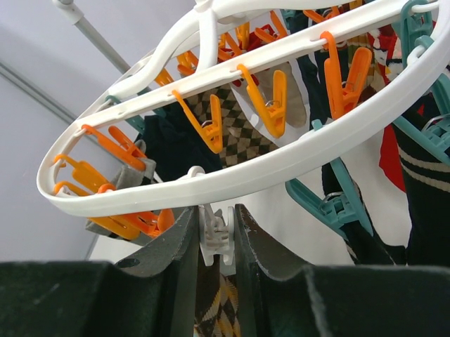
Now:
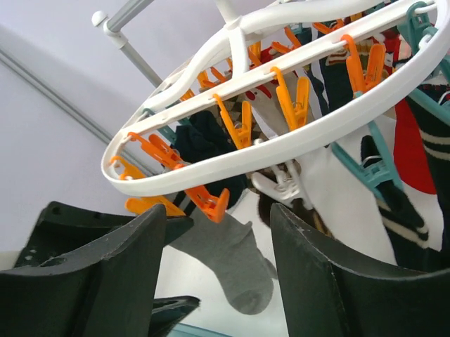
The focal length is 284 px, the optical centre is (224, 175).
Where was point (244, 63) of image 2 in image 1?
[210, 55]
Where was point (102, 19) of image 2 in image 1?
out of view
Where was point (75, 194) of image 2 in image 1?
[35, 180]
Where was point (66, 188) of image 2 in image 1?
[24, 173]
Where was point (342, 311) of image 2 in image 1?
on the gripper
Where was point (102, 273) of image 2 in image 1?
on the gripper
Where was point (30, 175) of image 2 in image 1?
out of view
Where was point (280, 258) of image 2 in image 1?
on the gripper
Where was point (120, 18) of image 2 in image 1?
out of view
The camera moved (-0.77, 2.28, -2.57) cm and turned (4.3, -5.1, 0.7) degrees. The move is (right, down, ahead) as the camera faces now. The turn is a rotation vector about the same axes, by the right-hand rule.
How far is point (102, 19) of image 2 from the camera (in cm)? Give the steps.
Match in image 1: out of view, so can't triangulate
Depth ≈ 40.2 cm
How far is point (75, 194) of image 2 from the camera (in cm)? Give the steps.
Match in image 1: (35, 180)
Lens distortion: small
Corrected for the turn = (35, 180) rotated by (-4.3, 5.1, -0.7) degrees = (69, 203)
Shift in y = 203 - 194 = 9 px, too small to triangulate
Depth ≈ 92.5 cm
